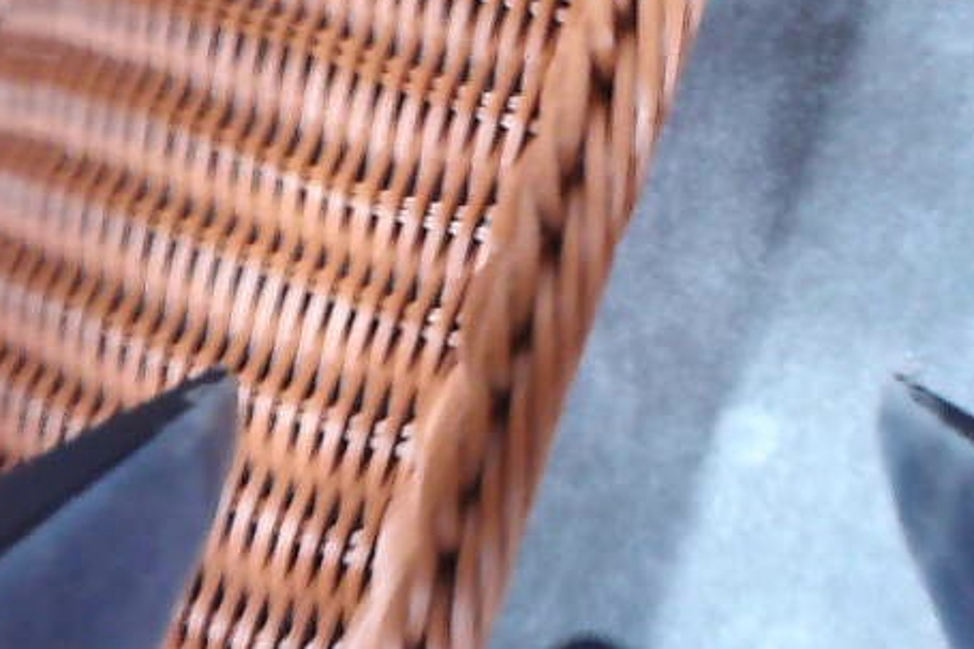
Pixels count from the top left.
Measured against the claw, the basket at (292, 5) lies left.
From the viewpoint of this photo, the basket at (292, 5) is 0.191 metres away.
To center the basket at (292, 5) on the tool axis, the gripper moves 0.056 metres left and 0.040 metres up.
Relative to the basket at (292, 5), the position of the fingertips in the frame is lower.
